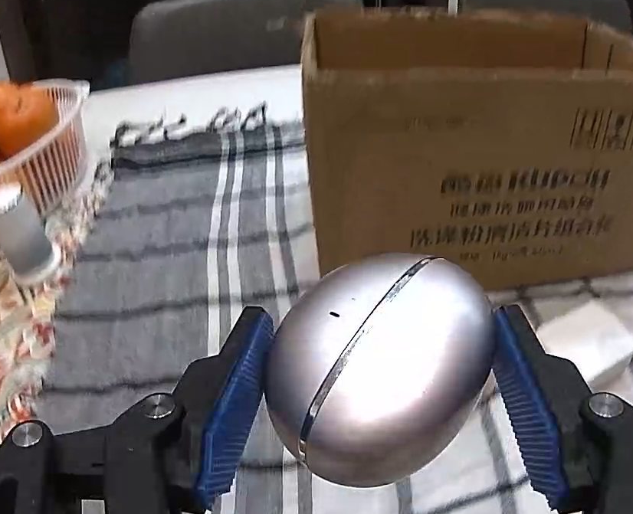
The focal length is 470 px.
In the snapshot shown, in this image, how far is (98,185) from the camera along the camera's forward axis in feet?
1.455

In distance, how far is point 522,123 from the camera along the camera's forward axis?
8.33 inches

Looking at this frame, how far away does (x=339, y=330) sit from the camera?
106mm

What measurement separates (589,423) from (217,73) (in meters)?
0.698

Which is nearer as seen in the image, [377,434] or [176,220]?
[377,434]

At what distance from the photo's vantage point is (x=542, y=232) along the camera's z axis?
0.855ft

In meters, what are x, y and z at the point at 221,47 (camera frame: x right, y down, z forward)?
(-0.152, -0.309, 0.651)

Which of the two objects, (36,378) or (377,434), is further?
(36,378)

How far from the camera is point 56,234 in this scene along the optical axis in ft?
1.278

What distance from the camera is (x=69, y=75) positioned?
1684 mm

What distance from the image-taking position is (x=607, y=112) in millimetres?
205

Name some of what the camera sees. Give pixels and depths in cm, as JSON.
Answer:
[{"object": "small white cylinder", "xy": [20, 232], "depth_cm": 31.9}, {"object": "open cardboard box", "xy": [493, 165], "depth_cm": 22.9}, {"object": "white block", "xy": [590, 342], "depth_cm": 23.4}, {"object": "silver egg-shaped case", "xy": [379, 368], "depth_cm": 9.9}]

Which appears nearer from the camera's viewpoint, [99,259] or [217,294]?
[217,294]

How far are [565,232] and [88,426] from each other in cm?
31.2

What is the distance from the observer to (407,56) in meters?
0.327

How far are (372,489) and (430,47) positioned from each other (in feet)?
0.986

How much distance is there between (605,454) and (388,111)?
0.593 ft

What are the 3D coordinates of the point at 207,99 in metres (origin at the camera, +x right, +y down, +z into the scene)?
(-0.147, -0.200, 0.581)
